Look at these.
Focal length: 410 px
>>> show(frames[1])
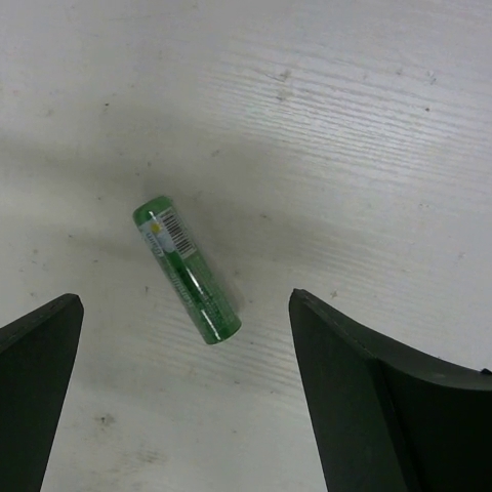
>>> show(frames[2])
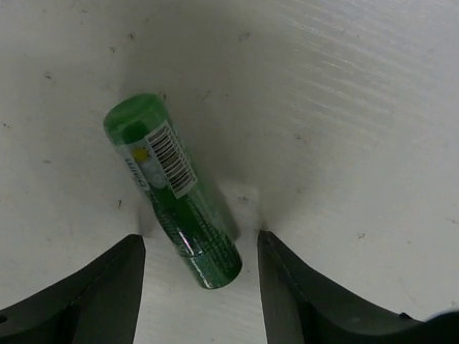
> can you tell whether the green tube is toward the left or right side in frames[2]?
Left
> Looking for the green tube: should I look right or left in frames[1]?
Left
